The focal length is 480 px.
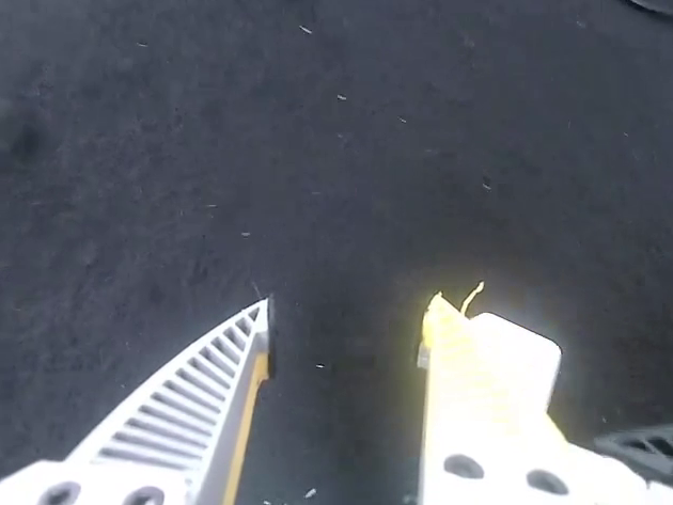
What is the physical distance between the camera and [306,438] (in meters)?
0.165

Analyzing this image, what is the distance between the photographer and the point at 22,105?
0.192 metres

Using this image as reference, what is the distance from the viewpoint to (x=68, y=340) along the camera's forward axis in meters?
0.163

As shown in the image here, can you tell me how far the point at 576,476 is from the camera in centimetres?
7.6

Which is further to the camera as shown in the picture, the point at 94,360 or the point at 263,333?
the point at 94,360

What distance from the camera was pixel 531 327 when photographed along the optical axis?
19.2cm

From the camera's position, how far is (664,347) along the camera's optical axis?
196 millimetres

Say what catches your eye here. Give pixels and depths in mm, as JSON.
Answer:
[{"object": "black table", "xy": [315, 123], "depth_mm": 211}]

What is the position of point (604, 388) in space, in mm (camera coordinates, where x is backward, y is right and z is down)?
(-187, 100, 51)

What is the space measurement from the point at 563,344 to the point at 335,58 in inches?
6.22

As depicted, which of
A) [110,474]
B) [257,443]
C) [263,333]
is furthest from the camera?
[257,443]

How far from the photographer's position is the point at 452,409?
0.091 metres

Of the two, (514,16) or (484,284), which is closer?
(484,284)

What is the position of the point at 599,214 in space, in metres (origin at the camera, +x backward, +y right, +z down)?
(-0.217, 0.115, -0.017)

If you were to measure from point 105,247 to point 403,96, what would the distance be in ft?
0.470

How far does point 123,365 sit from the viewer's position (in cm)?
16.3

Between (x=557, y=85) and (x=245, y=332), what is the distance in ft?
0.679

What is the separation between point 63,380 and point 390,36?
20.3 centimetres
